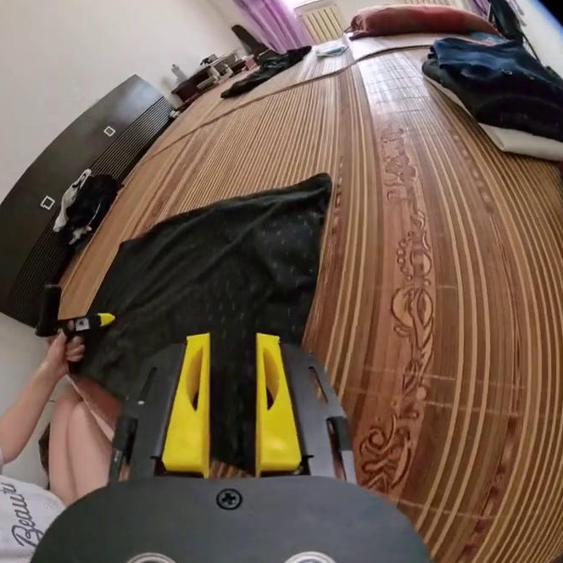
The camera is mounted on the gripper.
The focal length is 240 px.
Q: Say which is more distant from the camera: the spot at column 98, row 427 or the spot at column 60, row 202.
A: spot at column 60, row 202
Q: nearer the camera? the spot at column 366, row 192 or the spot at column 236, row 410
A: spot at column 236, row 410
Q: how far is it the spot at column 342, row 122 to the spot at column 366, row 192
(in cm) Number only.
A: 26.6
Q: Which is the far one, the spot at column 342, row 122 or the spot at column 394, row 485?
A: spot at column 342, row 122
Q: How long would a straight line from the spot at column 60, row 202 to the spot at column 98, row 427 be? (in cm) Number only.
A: 154.0
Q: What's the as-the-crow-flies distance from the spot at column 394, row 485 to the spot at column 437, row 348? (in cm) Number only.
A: 12.0
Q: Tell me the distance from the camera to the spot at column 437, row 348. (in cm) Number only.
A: 18.7
